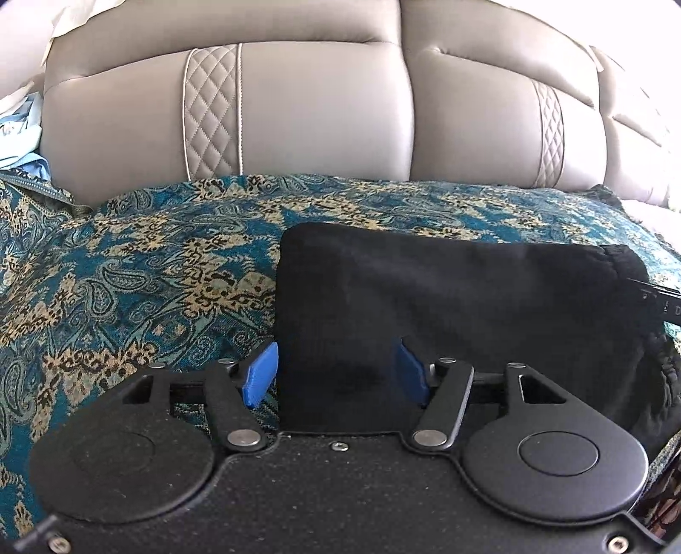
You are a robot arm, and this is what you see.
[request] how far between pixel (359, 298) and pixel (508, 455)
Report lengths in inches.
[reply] approx. 5.1 in
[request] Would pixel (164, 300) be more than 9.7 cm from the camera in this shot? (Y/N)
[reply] Y
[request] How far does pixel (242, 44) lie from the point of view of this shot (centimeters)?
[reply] approx. 40.2 cm
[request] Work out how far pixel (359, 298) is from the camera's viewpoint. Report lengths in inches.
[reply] approx. 6.9 in
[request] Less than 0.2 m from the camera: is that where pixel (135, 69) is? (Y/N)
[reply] N
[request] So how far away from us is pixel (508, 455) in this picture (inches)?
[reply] approx. 1.9 in
